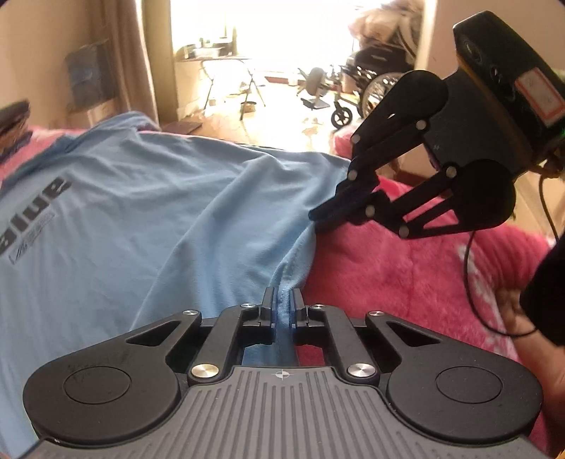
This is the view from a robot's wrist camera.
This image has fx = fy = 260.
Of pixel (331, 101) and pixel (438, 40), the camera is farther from pixel (331, 101).
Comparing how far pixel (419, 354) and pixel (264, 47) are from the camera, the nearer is pixel (419, 354).
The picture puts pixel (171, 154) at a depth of 12 in.
